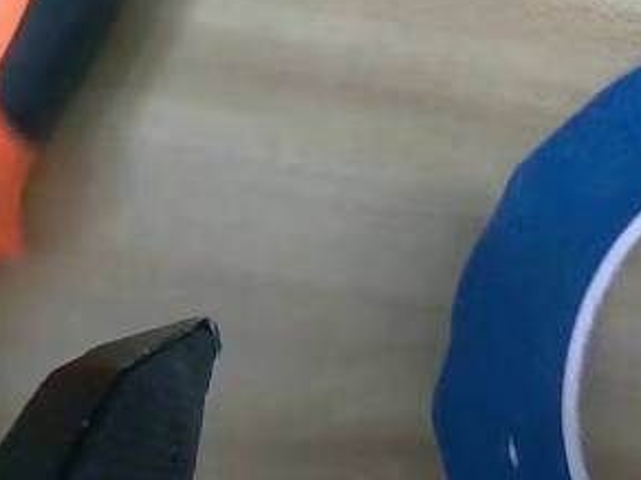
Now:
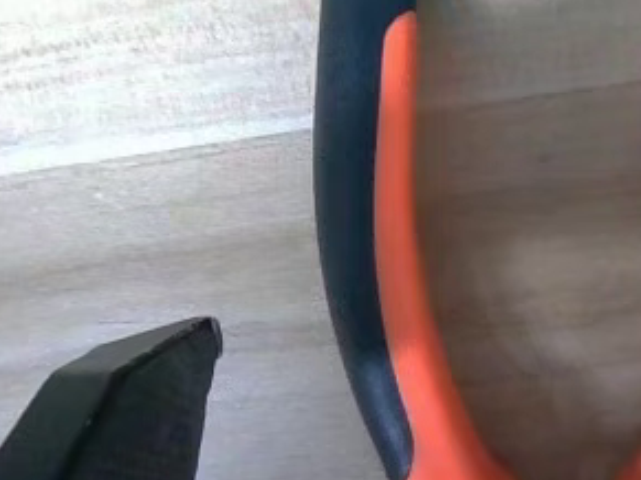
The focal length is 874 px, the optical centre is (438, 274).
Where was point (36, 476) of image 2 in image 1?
on the gripper
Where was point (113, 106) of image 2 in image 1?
out of view
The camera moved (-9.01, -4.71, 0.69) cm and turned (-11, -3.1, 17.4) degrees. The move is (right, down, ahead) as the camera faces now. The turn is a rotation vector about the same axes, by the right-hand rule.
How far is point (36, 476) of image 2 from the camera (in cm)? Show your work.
Same point in image 1: it moves with the camera, so can't triangulate
Depth ≈ 6.6 cm
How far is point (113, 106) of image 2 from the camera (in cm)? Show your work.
Same point in image 1: out of view, so can't triangulate
Depth ≈ 13.5 cm
